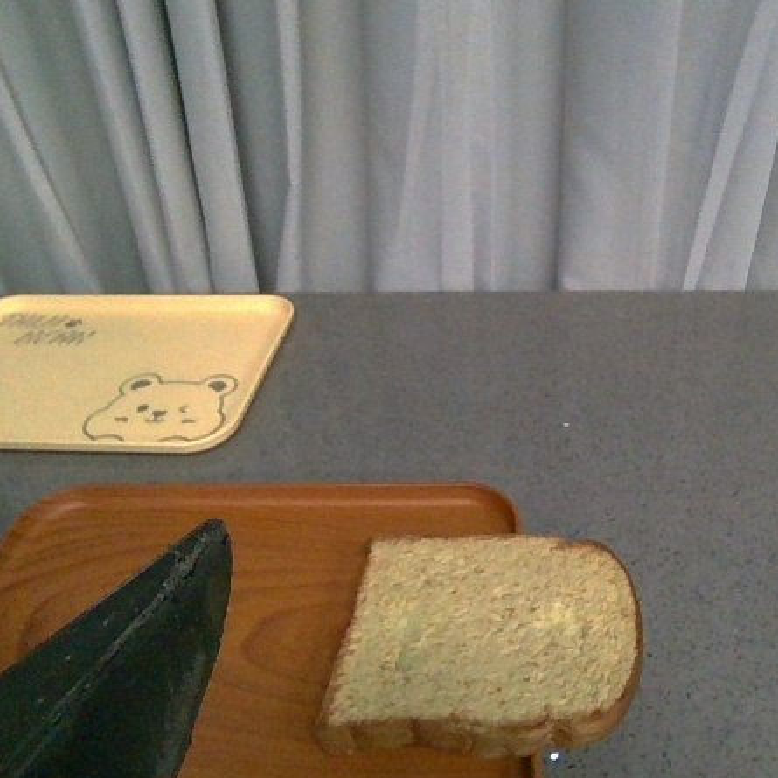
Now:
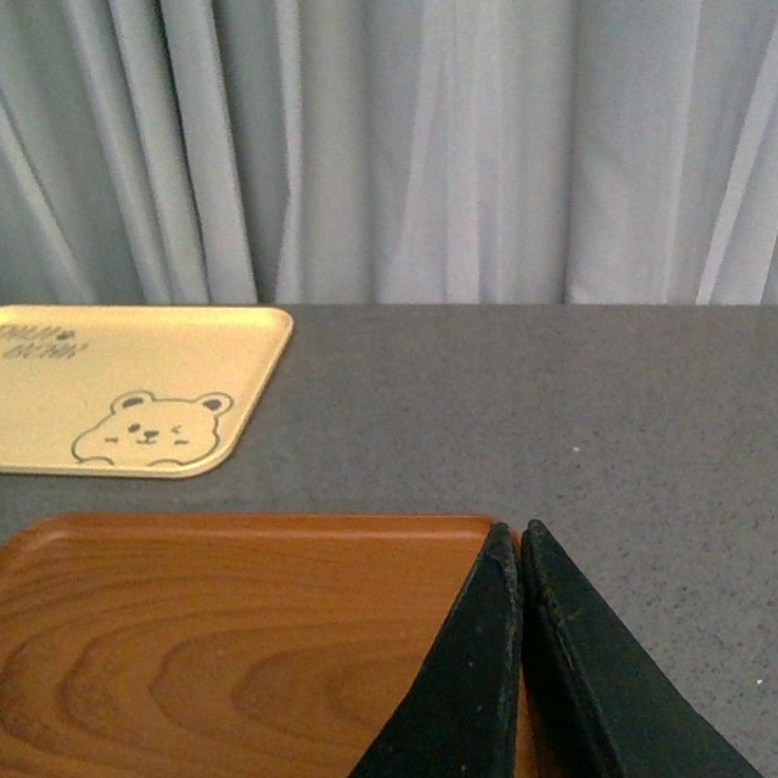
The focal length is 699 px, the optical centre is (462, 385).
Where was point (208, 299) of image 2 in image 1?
[211, 287]
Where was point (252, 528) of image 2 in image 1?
[258, 498]
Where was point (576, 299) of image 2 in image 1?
[566, 286]
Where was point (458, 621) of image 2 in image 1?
on the gripper
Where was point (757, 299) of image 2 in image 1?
[742, 285]
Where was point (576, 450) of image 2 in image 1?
[565, 425]
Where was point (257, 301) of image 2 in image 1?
[259, 289]
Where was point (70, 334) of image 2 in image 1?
[78, 322]
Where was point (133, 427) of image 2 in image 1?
[142, 407]
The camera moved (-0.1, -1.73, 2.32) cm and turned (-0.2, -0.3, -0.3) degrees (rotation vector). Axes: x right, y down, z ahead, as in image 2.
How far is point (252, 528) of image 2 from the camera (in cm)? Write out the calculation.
Match in image 1: (258, 498)
Lens distortion: small
With the camera's turn undone = (258, 498) rotated by (0.2, 0.3, 0.3) degrees = (261, 494)
Parallax in y = 494 - 528 = -34 px
Pixels from centre = 494 - 385 = 109 px
Depth = (focal length * move down - pixels from centre * move ahead) / parallax = (699 * (-1.73) - 109 * 2.32) / (-34) = (-1209.27 - 252.88) / (-34) = -1462.15 / (-34) = 43.0 cm
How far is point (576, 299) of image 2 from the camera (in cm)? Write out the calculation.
Match in image 1: (566, 286)
Lens distortion: small
With the camera's turn undone = (566, 286) rotated by (0.2, 0.3, 0.3) degrees = (570, 284)
Parallax in y = 284 - 299 = -15 px
Pixels from centre = 284 - 385 = -101 px
Depth = (focal length * move down - pixels from centre * move ahead) / parallax = (699 * (-1.73) - (-101) * 2.32) / (-15) = (-1209.27 - (-234.32)) / (-15) = -974.95 / (-15) = 65.0 cm
